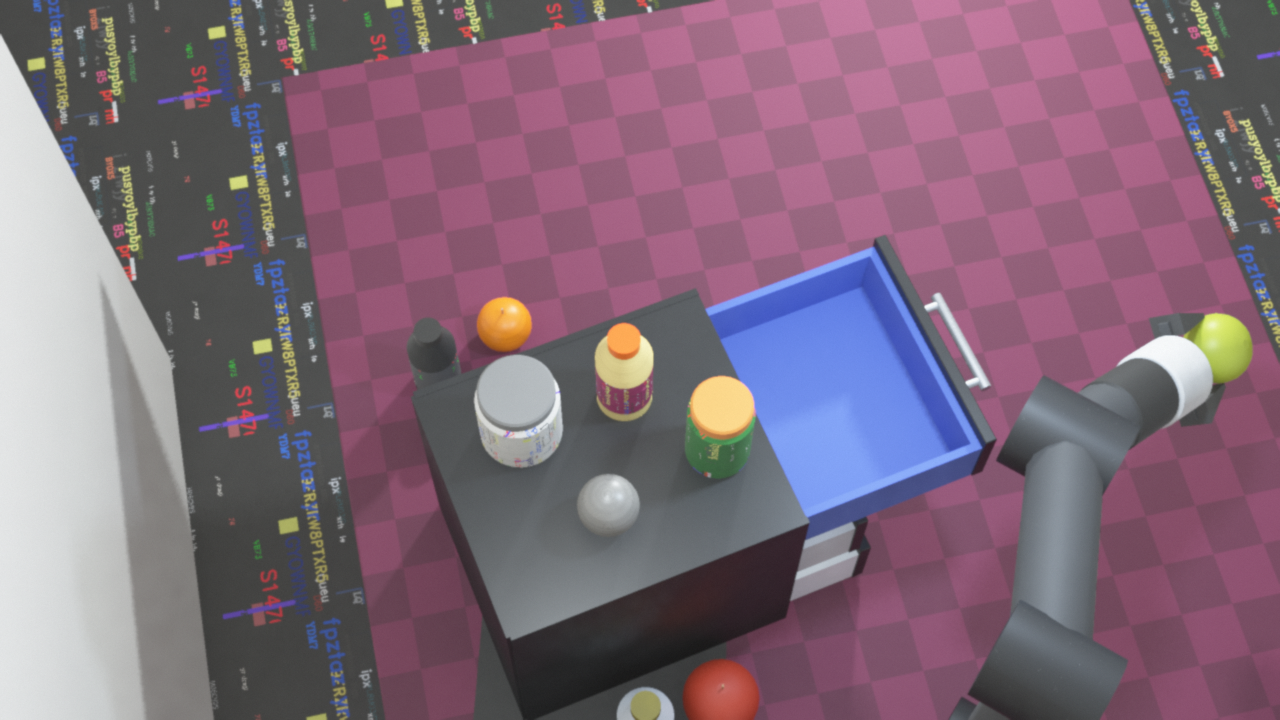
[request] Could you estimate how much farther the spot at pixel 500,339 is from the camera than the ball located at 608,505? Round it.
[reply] 0.4 m.
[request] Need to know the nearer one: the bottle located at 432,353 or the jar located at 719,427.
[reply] The jar.
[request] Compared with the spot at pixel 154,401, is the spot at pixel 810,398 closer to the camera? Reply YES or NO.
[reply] YES.
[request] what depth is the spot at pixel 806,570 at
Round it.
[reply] 1.9 m.
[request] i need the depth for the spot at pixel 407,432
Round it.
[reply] 2.0 m.
